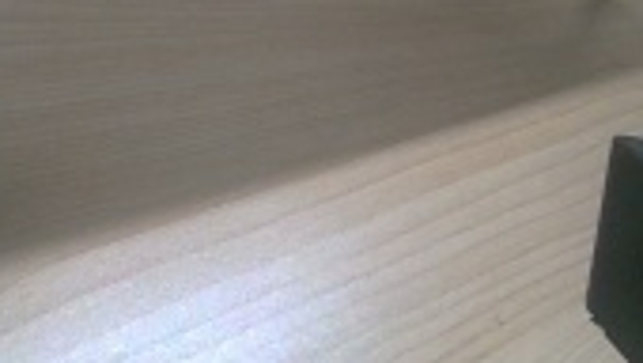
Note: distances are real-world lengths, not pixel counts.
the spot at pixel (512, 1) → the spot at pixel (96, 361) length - 28.0 centimeters
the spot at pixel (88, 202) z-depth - 21.3 centimeters
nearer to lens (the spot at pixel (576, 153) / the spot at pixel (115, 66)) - the spot at pixel (115, 66)
